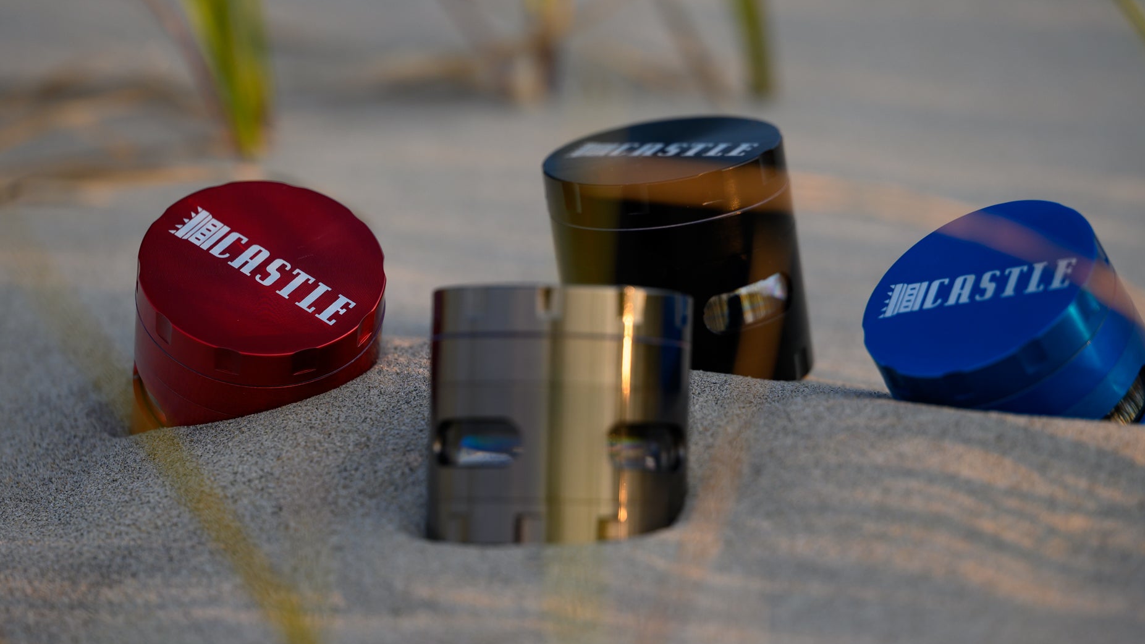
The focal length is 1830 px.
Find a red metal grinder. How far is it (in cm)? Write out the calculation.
Position in the image: (252, 303)
Edges: (133, 379), (368, 229)
Apparent span = sqrt((368 - 133)^2 + (379 - 229)^2) = 279 px
Physical span ≈ 6.5 cm
Depth = focal length * physical span / apparent span = 1830 * 6.5 / 279 = 42.6 cm
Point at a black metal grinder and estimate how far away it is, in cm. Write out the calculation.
Position in the image: (691, 232)
Edges: (580, 138), (810, 343)
Apparent span = sqrt((810 - 580)^2 + (343 - 138)^2) = 308 px
Physical span ≈ 7.4 cm
Depth = focal length * physical span / apparent span = 1830 * 7.4 / 308 = 44.0 cm
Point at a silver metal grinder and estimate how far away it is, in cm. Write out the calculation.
Position in the image: (556, 413)
Edges: (427, 521), (690, 301)
Apparent span = sqrt((690 - 427)^2 + (521 - 301)^2) = 343 px
Physical span ≈ 6.8 cm
Depth = focal length * physical span / apparent span = 1830 * 6.8 / 343 = 36.3 cm
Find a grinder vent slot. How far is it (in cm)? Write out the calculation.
Position in the image: (477, 443)
Edges: (433, 443), (521, 442)
Apparent span = sqrt((521 - 433)^2 + (443 - 442)^2) = 88 px
Physical span ≈ 1.8 cm
Depth = focal length * physical span / apparent span = 1830 * 1.8 / 88 = 37.4 cm
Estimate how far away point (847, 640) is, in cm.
33.9
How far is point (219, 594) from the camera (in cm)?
37.0
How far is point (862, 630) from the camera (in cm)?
34.1
